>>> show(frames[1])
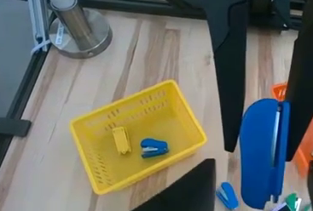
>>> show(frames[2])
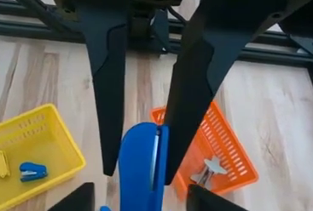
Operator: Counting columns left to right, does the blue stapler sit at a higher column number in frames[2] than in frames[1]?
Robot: No.
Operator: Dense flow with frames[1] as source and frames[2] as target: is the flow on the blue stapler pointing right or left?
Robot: Left.
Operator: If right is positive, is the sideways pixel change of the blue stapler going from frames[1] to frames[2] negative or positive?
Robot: Negative.
